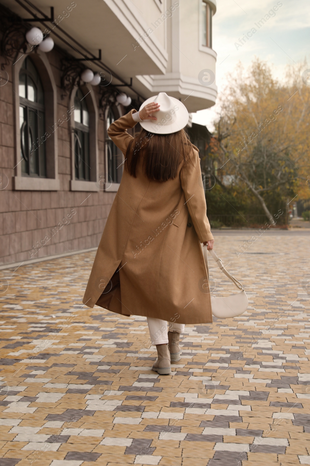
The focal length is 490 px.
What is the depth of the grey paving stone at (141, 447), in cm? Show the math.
Endpoints: (126, 448), (155, 448)
Physical size ≈ 13.4 cm
Size in the image = 155 - 126 = 29 px
Distance from the camera = focal length · physical size / size in the image = 490 · 13.4 / 29 = 226.4 cm
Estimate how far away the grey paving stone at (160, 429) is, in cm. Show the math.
Endpoints: (144, 428), (181, 429)
Physical size ≈ 18.1 cm
Size in the image = √((181 - 144)² + (429 - 428)²) = 37 px
Distance from the camera = focal length · physical size / size in the image = 490 · 18.1 / 37 = 239.7 cm
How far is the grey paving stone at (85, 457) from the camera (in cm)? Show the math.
Endpoints: (65, 455), (98, 457)
Physical size ≈ 14.4 cm
Size in the image = √((98 - 65)² + (457 - 455)²) = 33 px
Distance from the camera = focal length · physical size / size in the image = 490 · 14.4 / 33 = 213.8 cm
